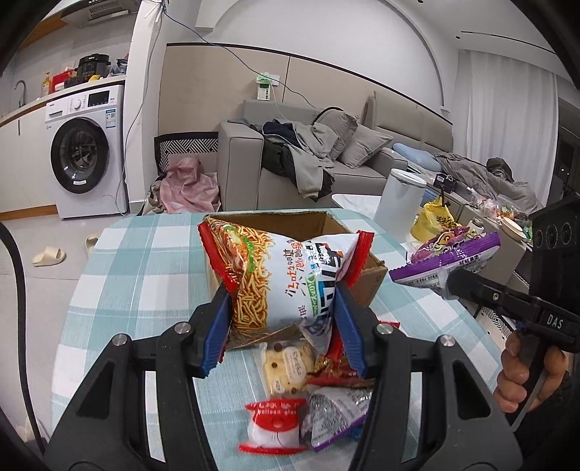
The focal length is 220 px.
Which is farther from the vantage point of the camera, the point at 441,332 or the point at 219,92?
the point at 219,92

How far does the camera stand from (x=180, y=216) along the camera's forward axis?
1.946 ft

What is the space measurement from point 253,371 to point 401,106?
3328 millimetres

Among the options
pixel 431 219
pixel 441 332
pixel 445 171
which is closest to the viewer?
pixel 441 332

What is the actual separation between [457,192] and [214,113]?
94.36 inches

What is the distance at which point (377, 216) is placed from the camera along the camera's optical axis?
927 mm

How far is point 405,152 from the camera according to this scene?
7.660 feet

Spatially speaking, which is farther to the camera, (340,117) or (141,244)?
(340,117)

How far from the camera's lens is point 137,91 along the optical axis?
1031 mm

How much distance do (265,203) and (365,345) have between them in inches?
61.10

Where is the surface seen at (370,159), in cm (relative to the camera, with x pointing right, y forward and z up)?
(90.1, 211.5, 70.9)

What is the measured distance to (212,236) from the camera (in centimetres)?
12.2

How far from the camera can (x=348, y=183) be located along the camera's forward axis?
69.81 inches

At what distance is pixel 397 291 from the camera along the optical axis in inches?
18.17

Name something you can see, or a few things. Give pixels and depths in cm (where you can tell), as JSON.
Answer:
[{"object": "checked tablecloth", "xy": [144, 272], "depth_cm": 39.0}, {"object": "washing machine", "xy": [86, 152]}, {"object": "open cardboard box", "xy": [275, 219], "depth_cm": 42.4}, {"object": "cookie packet", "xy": [286, 362], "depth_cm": 27.1}, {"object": "grey sofa", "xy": [360, 179], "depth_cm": 179.6}, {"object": "white bin", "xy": [398, 202], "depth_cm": 81.3}]

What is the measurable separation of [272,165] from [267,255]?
4.673ft

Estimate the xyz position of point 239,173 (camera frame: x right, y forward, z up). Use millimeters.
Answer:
(-288, 1389, 354)

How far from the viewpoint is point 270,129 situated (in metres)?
1.76
